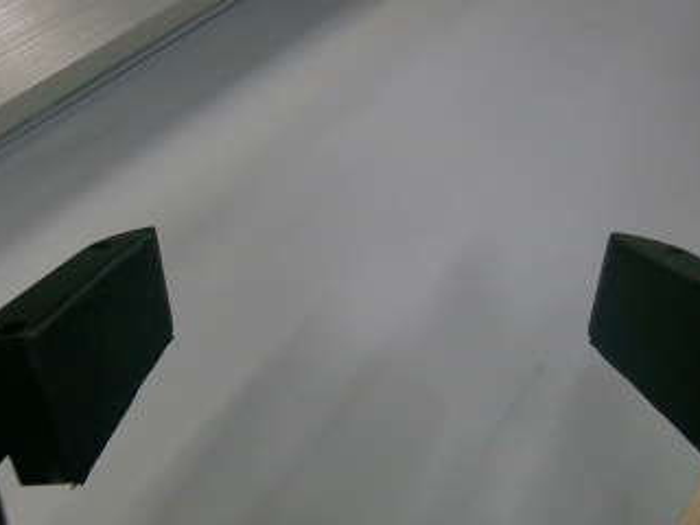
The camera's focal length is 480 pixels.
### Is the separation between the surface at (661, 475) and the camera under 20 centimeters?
Yes.

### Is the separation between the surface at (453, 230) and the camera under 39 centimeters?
Yes.

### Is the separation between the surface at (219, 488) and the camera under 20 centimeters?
Yes.

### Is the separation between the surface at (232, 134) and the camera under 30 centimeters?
Yes.

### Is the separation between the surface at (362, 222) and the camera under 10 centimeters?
No.

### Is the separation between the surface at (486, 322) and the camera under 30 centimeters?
Yes.

